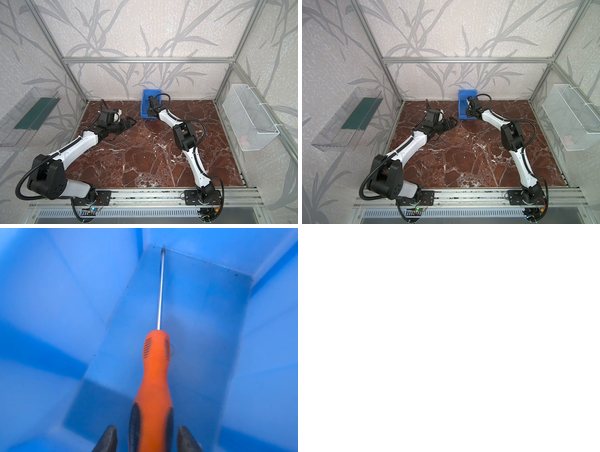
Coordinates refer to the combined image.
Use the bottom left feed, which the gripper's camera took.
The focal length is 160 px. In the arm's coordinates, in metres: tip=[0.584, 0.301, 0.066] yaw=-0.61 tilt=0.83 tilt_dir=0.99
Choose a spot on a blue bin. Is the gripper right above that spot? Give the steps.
Blue bin: pixel (293, 321)
Going straight down, the gripper lands at: (143, 432)
Error right in the picture ≈ 0.093 m
Error up in the picture ≈ 0.058 m
Picture right, in the arm's axes = (cos(yaw), sin(yaw)) = (cos(-0.61), sin(-0.61)) = (0.820, -0.573)
Picture up, in the arm's axes = (-sin(yaw), cos(yaw)) = (0.573, 0.820)
Move = error right × picture right + error up × picture up = 0.093 × (0.820, -0.573) + 0.058 × (0.573, 0.820) = (0.109, -0.006) m
New position = tip + move = (0.584, 0.301) + (0.109, -0.006) = (0.693, 0.295) m
Length of the move = √(0.109² + (-0.006)²) = 0.109 m
Lined up (within 0.02 m)? 0.109 ≥ 0.02, so no
